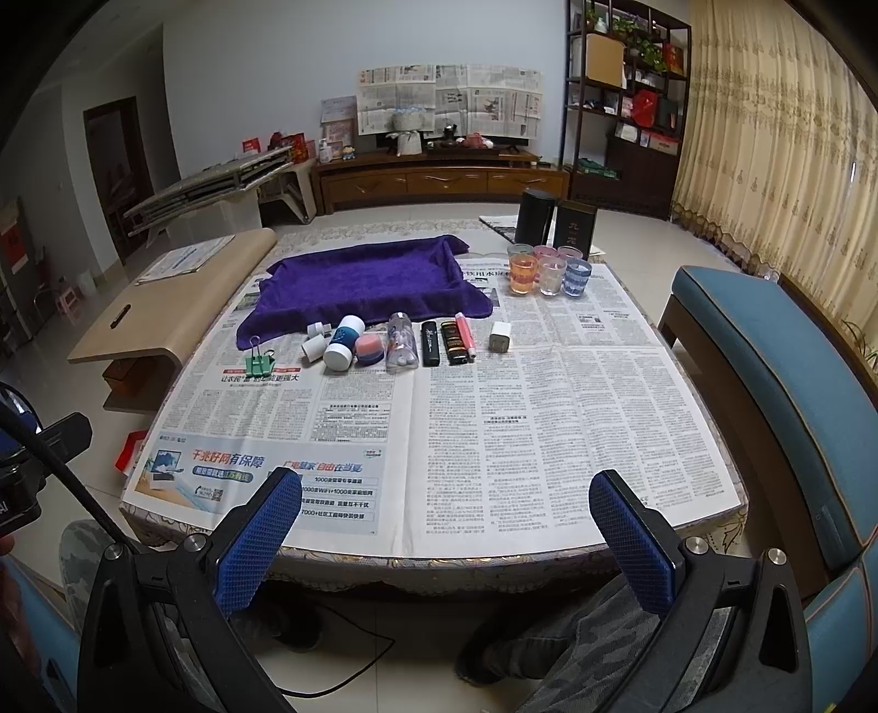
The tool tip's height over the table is 6.9 in.
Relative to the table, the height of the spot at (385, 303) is 1.1 in.
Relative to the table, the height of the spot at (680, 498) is 0.0 in.
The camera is 11.6 in above the table.
